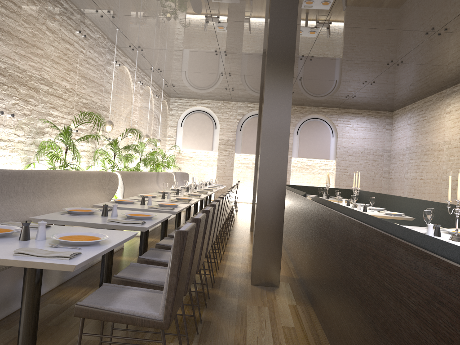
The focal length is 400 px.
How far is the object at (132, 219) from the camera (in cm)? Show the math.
Opposite edges: (124, 218), (143, 220)
Real span ≈ 15.7 cm
Span in the image = √((143 - 124)² + (220 - 218)²) = 19 px
Depth = focal length · real span / span in the image = 400 · 15.7 / 19 = 330.5 cm
